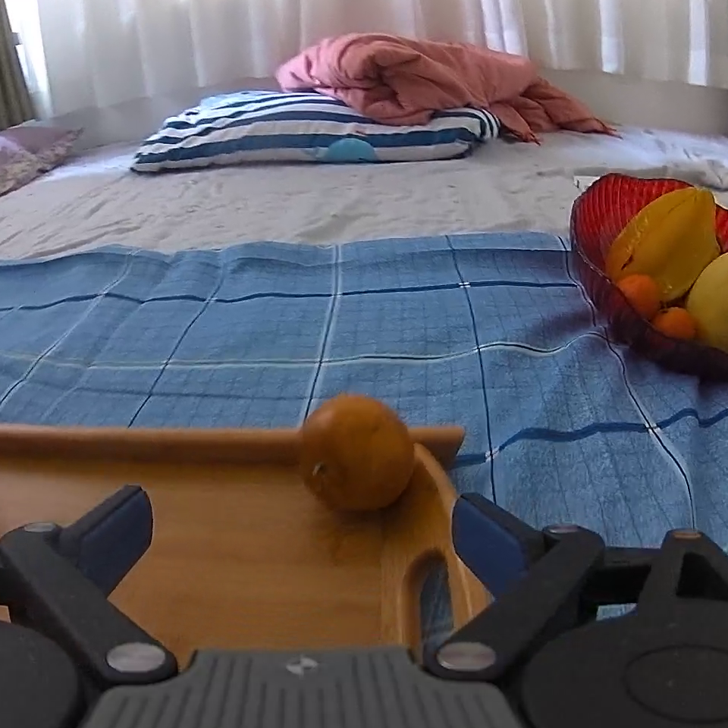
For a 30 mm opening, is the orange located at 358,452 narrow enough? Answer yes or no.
no
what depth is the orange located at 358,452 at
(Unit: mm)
The depth is 235 mm.
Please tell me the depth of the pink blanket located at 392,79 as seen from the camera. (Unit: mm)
The depth is 929 mm.
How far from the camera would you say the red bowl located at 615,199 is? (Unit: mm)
Depth: 424 mm.
